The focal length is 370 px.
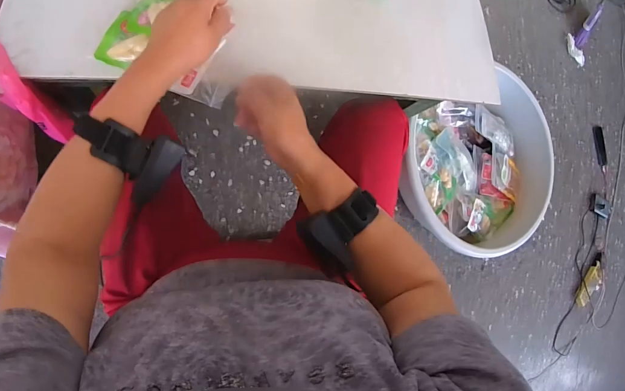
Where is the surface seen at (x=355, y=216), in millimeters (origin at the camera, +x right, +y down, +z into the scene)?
(44, 22, 379)

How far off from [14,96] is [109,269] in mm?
275

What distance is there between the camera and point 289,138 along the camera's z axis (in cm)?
37.8

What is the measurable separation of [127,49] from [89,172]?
0.203 meters

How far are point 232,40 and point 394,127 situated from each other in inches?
10.31

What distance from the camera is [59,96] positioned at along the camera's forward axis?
0.532 m

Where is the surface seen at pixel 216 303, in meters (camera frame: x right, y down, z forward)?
(-0.071, 0.085, 0.272)

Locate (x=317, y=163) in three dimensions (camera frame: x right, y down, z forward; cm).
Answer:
(0.5, -3.3, 38.2)

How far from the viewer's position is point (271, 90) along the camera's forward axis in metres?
0.376

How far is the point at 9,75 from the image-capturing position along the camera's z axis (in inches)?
13.58

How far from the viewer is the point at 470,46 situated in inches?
20.48

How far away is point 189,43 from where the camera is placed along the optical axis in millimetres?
307

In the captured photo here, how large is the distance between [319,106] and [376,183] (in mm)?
494

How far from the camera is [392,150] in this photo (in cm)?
52.8

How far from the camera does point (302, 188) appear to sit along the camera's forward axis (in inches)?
15.39

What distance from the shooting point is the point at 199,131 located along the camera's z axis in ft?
2.876
